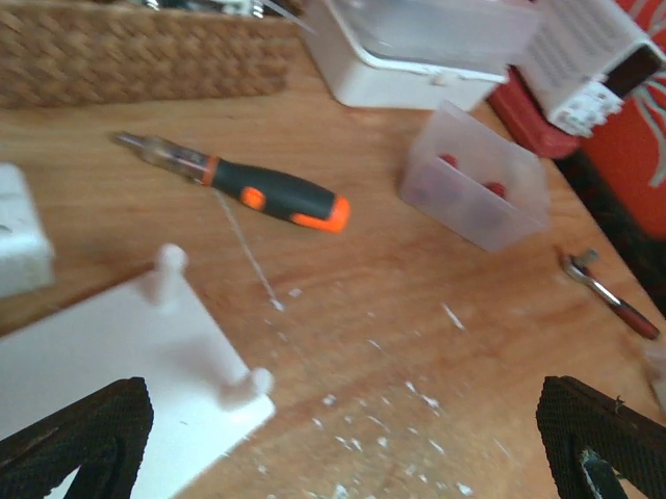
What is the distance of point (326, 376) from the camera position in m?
0.30

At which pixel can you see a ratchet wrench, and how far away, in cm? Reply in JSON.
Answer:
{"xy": [606, 294], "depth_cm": 50.8}

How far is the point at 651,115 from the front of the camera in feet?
2.02

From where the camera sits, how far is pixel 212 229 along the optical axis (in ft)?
1.04

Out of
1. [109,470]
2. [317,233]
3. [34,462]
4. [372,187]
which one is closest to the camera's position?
[34,462]

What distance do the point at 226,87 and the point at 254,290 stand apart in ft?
0.64

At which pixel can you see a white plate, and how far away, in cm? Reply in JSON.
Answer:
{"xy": [104, 353], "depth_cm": 22.9}

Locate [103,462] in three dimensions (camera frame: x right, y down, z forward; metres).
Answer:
(-0.049, 0.043, 0.082)

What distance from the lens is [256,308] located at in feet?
0.99

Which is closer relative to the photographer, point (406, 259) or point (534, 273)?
point (406, 259)

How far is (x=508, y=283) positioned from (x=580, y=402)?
395 millimetres

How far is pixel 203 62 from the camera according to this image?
33.3cm

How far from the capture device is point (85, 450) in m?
0.07

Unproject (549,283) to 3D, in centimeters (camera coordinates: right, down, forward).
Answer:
(25.1, 3.4, 48.3)

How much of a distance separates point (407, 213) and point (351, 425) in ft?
0.74

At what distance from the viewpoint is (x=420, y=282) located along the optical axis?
389 mm

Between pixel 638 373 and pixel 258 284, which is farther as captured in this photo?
pixel 638 373

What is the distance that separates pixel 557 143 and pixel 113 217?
1.990ft

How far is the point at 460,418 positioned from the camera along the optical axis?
330 mm
